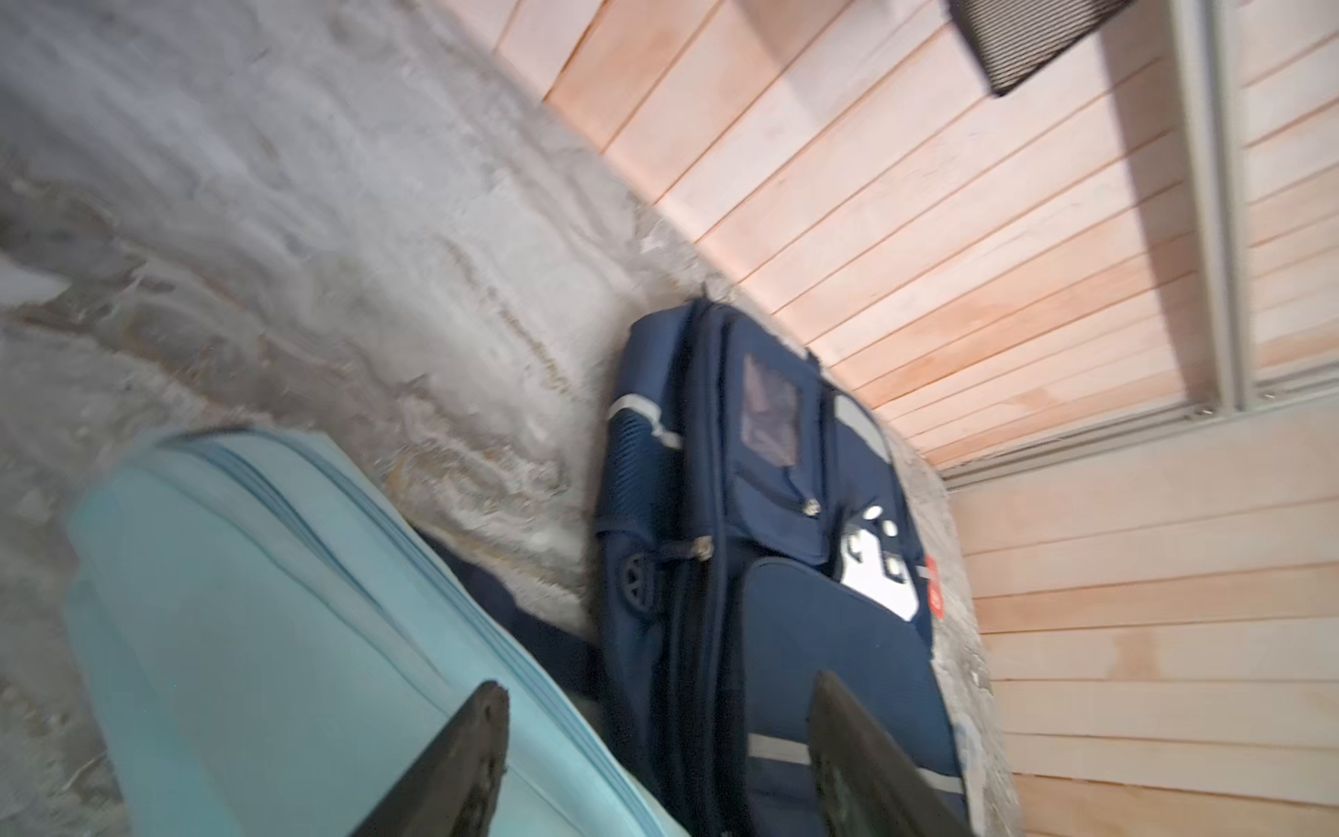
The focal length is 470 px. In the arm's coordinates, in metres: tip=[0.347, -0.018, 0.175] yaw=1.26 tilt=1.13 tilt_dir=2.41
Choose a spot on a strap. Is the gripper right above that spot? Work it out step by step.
Strap: at (569, 658)
Where the gripper would land: (401, 708)
Error right in the picture: about 0.079 m
Error up in the picture: about 0.022 m
Picture right, in the arm's axes = (cos(yaw), sin(yaw)) = (cos(1.26), sin(1.26)) = (0.306, 0.952)
Picture up, in the arm's axes = (-sin(yaw), cos(yaw)) = (-0.952, 0.306)
Move = error right * picture right + error up * picture up = 0.079 * (0.306, 0.952) + 0.022 * (-0.952, 0.306) = (0.003, 0.082) m
Target = tip + move = (0.347, -0.018) + (0.003, 0.082) = (0.350, 0.064) m
Distance to move = sqrt(0.003^2 + 0.082^2) = 0.082 m
Lined up (within 0.02 m)? 0.082 >= 0.02, so no
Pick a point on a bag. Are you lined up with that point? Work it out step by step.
Bag: at (760, 545)
Where the gripper would land: (401, 708)
Error right in the picture: about 0.179 m
Error up in the picture: about 0.085 m
Picture right, in the arm's axes = (cos(yaw), sin(yaw)) = (cos(1.26), sin(1.26)) = (0.306, 0.952)
Picture up, in the arm's axes = (-sin(yaw), cos(yaw)) = (-0.952, 0.306)
Move = error right * picture right + error up * picture up = 0.179 * (0.306, 0.952) + 0.085 * (-0.952, 0.306) = (-0.026, 0.196) m
Target = tip + move = (0.347, -0.018) + (-0.026, 0.196) = (0.321, 0.178) m
Distance to move = sqrt((-0.026)^2 + 0.196^2) = 0.198 m
Lined up (within 0.02 m)? 0.198 >= 0.02, so no
